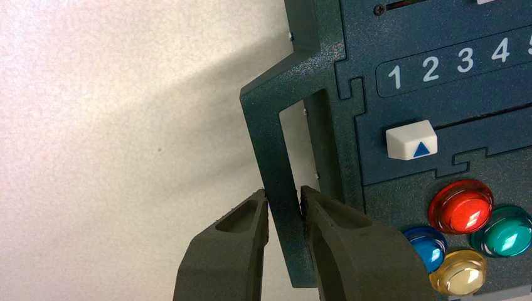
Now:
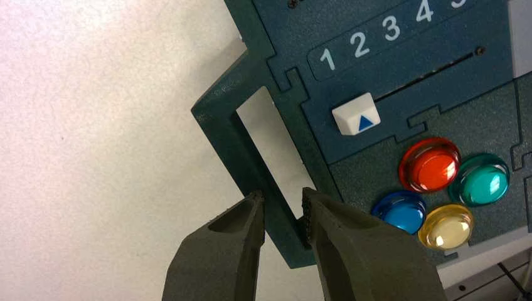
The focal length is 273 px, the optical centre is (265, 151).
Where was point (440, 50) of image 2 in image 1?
moved
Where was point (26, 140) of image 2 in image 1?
[121, 145]
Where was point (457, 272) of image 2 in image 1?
out of view
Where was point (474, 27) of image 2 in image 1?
out of view
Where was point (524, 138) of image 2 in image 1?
out of view
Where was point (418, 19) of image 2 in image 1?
moved
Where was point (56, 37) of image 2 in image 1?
[192, 58]
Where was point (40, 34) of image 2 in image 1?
[177, 52]
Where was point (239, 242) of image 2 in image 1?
on the gripper
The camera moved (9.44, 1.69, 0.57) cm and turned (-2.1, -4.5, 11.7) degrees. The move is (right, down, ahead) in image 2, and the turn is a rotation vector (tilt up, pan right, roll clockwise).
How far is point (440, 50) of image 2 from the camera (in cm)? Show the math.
In image 1: it moved, so can't triangulate
Estimated depth ~ 12.3 cm
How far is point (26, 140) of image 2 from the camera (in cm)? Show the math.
In image 1: (121, 145)
Lens distortion: small
With the camera's turn undone = (121, 145) rotated by (2.1, 4.5, -11.7) degrees = (148, 162)
Disparity in x = 148 - 26 = 122 px
Pixels from centre = 148 - 265 = -117 px
Depth = (focal length * move right - pixels from centre * move ahead) / disparity = (273 * 9.44 - (-117) * 0.57) / 122 = (2577.12 - (-66.69)) / 122 = 2643.81 / 122 = 21.7 cm
